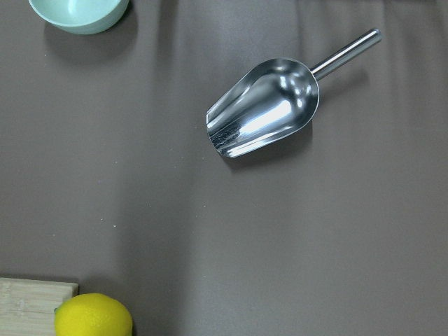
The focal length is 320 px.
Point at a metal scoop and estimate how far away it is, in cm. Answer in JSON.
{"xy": [273, 101], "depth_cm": 40.3}
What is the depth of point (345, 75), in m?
0.43
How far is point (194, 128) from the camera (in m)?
0.43
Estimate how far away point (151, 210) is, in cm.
41.6
